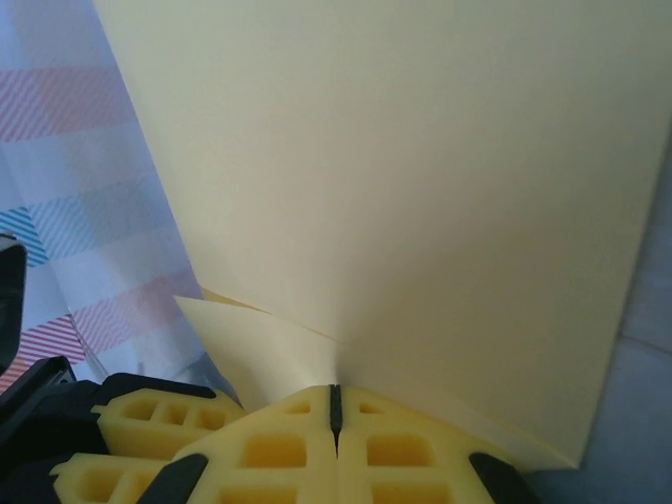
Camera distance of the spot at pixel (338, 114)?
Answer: 2.5 inches
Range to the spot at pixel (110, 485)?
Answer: 4.5 inches
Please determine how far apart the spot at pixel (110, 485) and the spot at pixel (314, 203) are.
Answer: 4.0 inches
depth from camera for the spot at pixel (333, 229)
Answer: 2.9 inches
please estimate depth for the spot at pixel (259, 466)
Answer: 2.8 inches
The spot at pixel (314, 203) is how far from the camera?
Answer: 3.0 inches
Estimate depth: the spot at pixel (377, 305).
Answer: 2.9 inches
